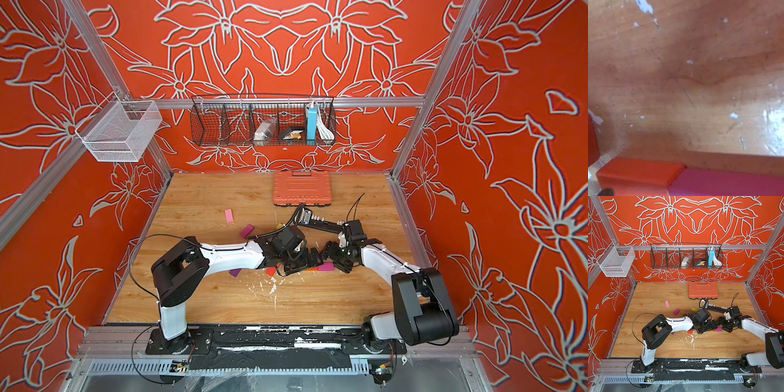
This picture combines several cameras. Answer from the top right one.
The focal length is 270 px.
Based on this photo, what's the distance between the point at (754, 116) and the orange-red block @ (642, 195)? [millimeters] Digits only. 69
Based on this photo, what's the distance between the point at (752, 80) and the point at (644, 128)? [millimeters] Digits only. 74
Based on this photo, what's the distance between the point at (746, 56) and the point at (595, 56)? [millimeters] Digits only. 93
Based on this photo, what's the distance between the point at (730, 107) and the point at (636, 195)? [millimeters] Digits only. 68
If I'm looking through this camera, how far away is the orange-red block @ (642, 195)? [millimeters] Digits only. 142
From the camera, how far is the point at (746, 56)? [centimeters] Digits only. 9.6
